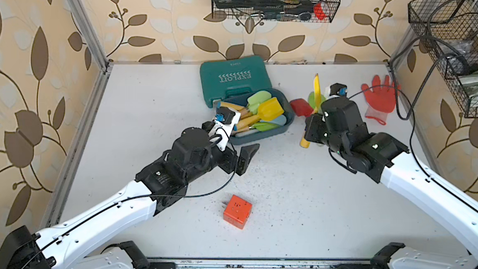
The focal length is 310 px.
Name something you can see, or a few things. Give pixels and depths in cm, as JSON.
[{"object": "orange cube", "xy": [237, 212], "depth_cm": 80.8}, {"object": "green storage box", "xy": [228, 80], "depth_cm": 110.8}]
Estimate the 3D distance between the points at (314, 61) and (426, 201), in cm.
82.9
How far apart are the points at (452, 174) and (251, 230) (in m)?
0.662
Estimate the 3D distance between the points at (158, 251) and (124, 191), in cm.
37.1
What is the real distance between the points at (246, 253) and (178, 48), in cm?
77.1
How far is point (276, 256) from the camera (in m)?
0.797
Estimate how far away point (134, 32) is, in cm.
114.6
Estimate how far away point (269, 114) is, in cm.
105.1
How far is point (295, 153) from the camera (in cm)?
98.4
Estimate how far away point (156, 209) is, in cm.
54.3
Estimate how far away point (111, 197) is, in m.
0.520
